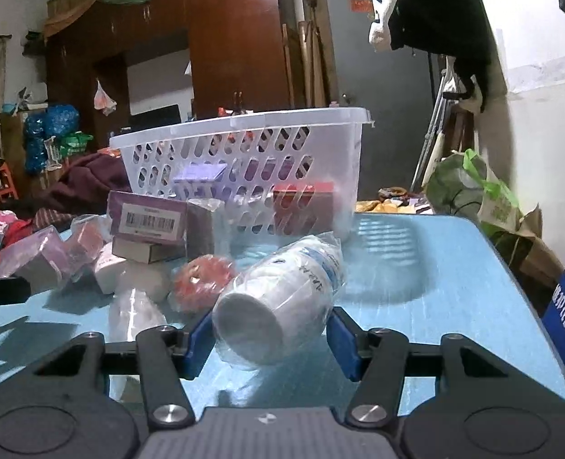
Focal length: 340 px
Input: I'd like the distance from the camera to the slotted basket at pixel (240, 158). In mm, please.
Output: about 308 mm
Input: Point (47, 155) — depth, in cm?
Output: about 267.0 cm
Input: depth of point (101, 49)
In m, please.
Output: about 2.611 m
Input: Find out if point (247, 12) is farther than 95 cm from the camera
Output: yep
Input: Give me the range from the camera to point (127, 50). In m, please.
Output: about 2.603 m
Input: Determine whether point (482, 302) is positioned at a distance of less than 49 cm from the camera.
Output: yep
